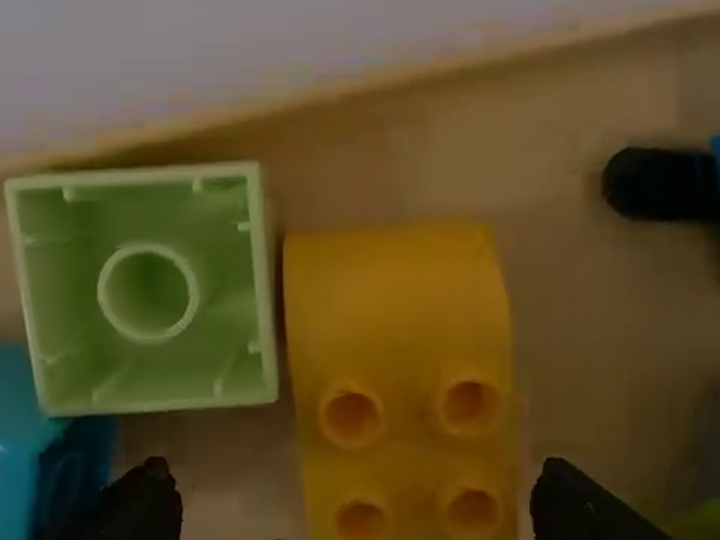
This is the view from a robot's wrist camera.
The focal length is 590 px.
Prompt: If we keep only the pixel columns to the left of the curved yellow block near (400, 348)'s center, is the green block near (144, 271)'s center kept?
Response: yes

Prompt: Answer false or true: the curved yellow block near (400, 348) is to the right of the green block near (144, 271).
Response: true

